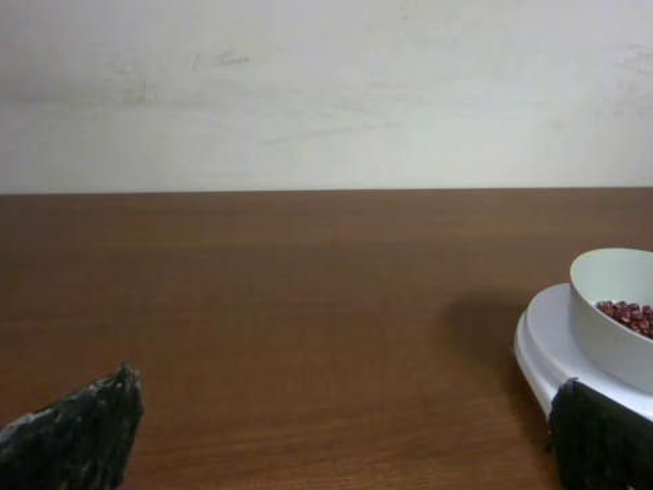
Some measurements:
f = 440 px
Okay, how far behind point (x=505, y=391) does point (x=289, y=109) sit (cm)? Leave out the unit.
26.0
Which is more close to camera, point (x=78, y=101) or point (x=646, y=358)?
point (x=646, y=358)
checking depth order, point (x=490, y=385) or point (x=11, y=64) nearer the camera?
point (x=490, y=385)
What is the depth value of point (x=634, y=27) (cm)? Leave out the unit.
55.8
